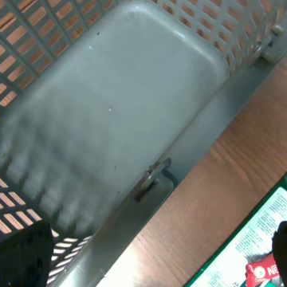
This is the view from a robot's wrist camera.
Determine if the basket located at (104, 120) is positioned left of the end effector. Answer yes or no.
Yes
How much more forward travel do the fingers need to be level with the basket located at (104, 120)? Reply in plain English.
12.4 inches or so.
